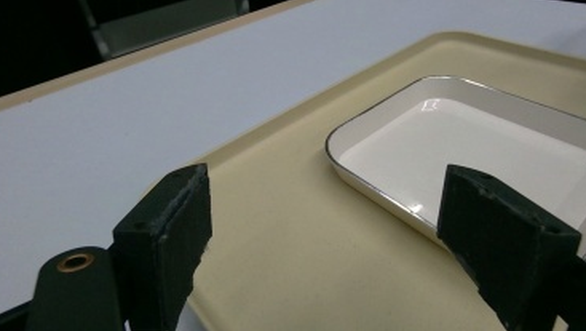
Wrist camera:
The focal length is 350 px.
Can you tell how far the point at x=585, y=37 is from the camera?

roughly 37.3 centimetres

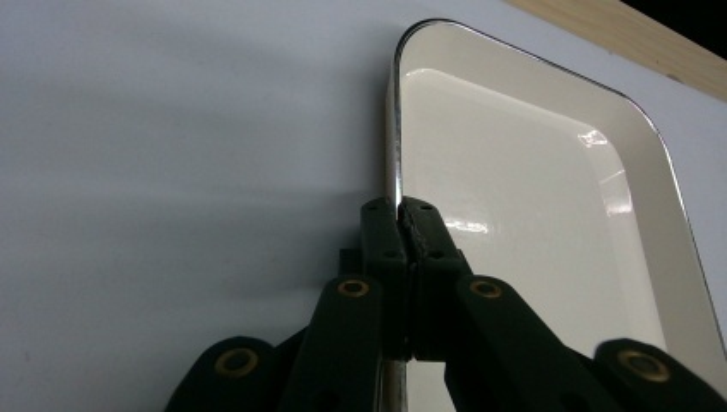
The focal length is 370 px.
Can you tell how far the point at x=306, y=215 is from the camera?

roughly 11.2 centimetres

